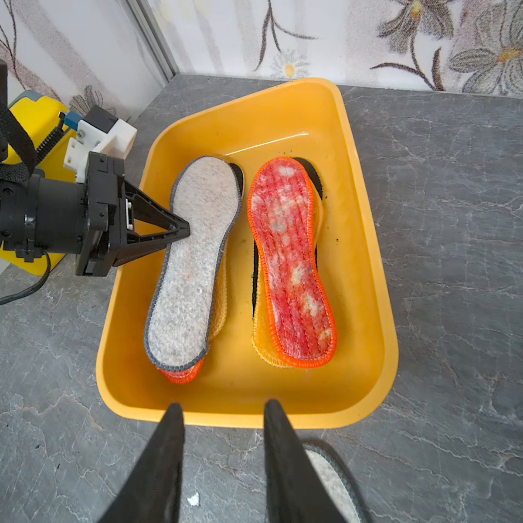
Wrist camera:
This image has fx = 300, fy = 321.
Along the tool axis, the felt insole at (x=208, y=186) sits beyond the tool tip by 285 millimeters.
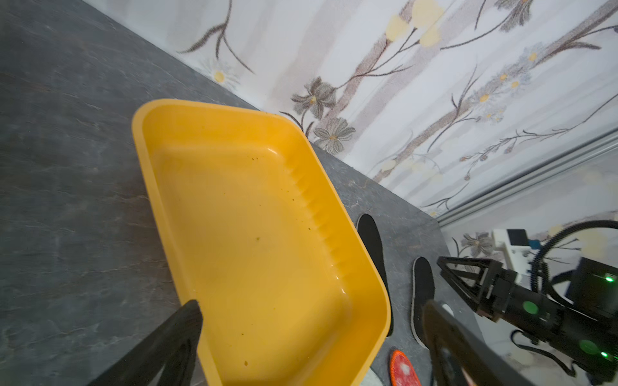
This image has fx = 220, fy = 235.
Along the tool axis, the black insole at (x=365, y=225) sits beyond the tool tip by 347 millimeters.
